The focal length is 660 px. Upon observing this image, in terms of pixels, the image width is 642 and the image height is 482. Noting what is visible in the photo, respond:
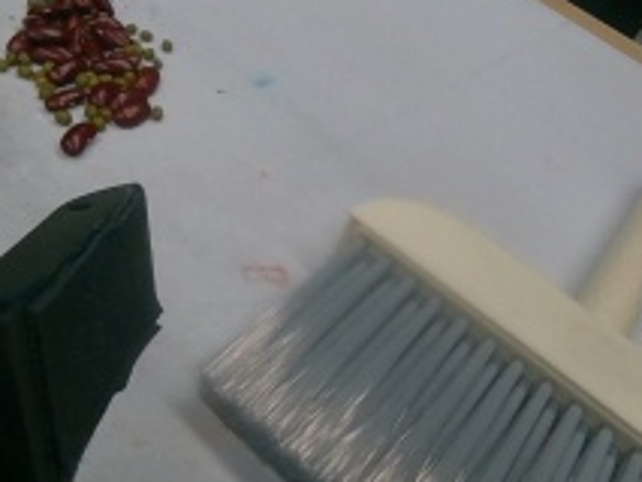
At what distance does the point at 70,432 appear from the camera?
7.4cm

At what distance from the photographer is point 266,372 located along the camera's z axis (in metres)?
0.170

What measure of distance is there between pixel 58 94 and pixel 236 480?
0.147 m

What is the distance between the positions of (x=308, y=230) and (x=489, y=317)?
6.8cm

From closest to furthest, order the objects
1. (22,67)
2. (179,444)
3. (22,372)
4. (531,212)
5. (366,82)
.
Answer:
1. (22,372)
2. (179,444)
3. (22,67)
4. (531,212)
5. (366,82)

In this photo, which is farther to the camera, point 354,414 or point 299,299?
point 299,299

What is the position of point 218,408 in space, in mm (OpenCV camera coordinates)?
(-25, 42, 168)

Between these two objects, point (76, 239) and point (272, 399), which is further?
point (272, 399)

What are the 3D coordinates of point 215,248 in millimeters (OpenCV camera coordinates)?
(-33, 2, 206)

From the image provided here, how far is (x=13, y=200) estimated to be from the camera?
19.5cm

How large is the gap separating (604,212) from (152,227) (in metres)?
0.198

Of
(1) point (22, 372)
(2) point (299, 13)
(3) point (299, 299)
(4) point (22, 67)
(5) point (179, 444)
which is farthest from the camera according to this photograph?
(2) point (299, 13)

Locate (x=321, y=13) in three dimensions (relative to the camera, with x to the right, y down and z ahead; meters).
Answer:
(0.000, -0.118, 0.334)

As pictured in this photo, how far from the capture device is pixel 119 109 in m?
0.233

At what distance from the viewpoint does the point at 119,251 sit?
86 mm

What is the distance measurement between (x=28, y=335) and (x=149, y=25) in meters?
0.239

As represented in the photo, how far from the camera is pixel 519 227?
26.1 centimetres

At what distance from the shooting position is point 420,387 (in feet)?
0.584

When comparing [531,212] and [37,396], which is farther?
[531,212]

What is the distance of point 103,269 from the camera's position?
0.082 metres

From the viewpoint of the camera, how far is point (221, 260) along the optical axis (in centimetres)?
20.3

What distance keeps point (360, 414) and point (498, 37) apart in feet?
0.949

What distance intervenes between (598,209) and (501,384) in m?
0.139
